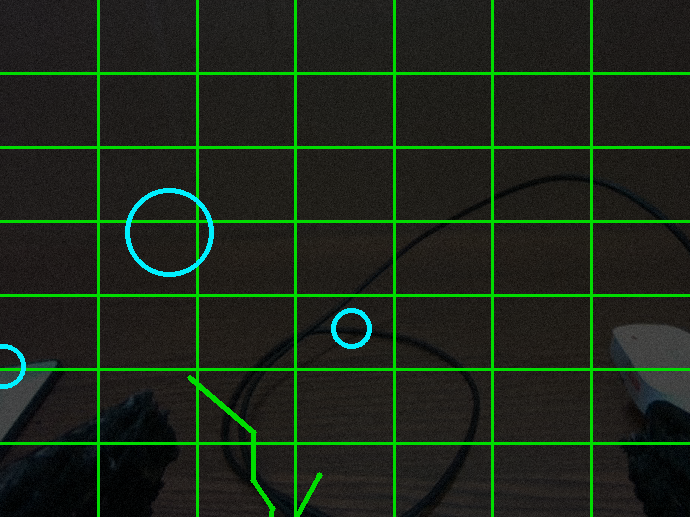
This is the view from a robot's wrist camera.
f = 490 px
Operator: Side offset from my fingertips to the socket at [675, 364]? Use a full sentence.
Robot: Lining my fingers up with the socket at [675, 364] takes a sideways move of 0.165 m right.
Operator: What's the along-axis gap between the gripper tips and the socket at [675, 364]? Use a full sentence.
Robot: Looking down the gripper's axis, the fingertips are behind the socket at [675, 364] by 0.170 m.
